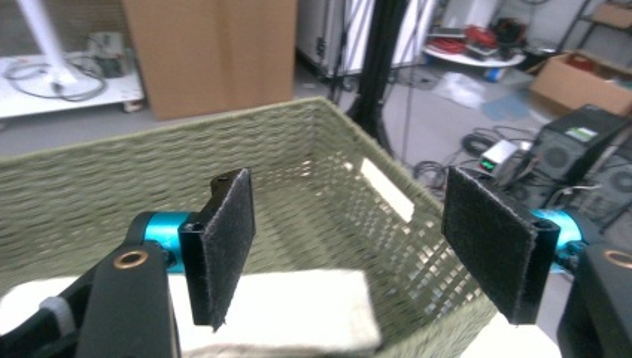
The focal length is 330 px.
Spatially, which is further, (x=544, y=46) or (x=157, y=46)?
(x=544, y=46)

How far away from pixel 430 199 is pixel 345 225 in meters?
0.14

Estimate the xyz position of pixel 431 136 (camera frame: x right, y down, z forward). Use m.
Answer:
(0.649, -0.235, 1.811)

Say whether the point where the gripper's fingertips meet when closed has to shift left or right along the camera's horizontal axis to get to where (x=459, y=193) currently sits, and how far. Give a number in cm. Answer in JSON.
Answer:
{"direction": "right", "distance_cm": 3.3}

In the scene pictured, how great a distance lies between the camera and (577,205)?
1303 mm

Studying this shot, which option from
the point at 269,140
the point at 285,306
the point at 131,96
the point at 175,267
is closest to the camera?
the point at 175,267

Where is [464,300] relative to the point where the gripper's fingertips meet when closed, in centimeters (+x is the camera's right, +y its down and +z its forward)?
(10.3, 8.5, 13.0)

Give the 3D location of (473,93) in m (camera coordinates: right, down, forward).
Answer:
(1.099, -0.594, 2.249)

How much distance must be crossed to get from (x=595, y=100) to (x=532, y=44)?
968 millimetres

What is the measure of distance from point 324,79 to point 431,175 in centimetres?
103.4

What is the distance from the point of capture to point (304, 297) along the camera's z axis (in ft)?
0.92

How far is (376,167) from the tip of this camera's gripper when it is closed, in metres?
0.19

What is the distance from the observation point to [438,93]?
221.2 centimetres

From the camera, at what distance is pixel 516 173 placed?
136.5 centimetres

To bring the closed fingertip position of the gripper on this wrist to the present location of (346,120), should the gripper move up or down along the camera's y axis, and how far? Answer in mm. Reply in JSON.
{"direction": "up", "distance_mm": 65}

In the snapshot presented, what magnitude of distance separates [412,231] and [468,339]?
0.09 metres

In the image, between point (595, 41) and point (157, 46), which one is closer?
point (157, 46)

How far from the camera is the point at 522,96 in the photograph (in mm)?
2296

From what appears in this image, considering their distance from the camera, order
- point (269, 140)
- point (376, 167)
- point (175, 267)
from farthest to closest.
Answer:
point (269, 140) > point (376, 167) > point (175, 267)

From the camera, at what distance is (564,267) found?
0.07 m

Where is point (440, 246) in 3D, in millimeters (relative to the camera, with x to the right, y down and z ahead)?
(97, 53, 252)

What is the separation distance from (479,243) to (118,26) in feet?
7.69

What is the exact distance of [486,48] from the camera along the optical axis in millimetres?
2395

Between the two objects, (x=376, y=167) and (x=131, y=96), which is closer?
(x=376, y=167)

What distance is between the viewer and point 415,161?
162.1 cm

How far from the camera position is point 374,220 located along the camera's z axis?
0.33 meters

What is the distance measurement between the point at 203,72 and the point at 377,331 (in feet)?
5.52
